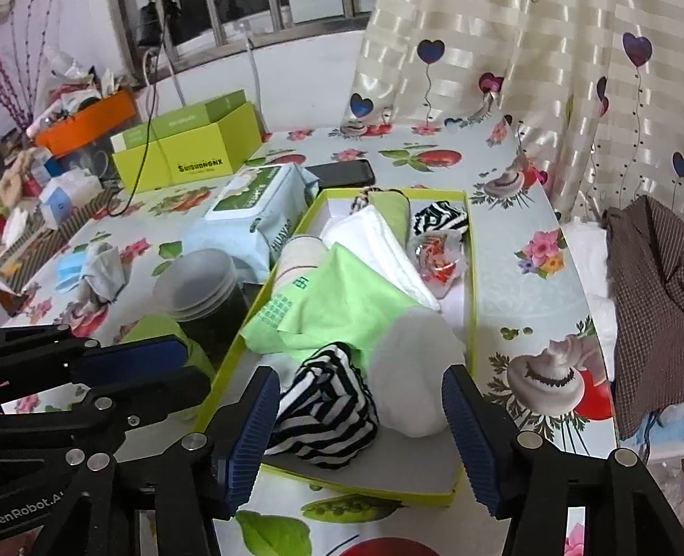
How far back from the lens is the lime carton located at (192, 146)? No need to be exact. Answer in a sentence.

The lime carton located at (192, 146) is at a depth of 20 in.

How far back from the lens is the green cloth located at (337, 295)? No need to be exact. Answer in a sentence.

The green cloth located at (337, 295) is at a depth of 9 in.

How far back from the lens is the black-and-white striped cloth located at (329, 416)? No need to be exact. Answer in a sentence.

The black-and-white striped cloth located at (329, 416) is at a depth of 7 in.

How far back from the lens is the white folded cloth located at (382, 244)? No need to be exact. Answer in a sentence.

The white folded cloth located at (382, 244) is at a depth of 10 in.

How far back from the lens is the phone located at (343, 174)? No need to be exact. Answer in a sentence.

The phone located at (343, 174) is at a depth of 18 in.

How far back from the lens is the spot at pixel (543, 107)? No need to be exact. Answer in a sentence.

The spot at pixel (543, 107) is at a depth of 19 in.

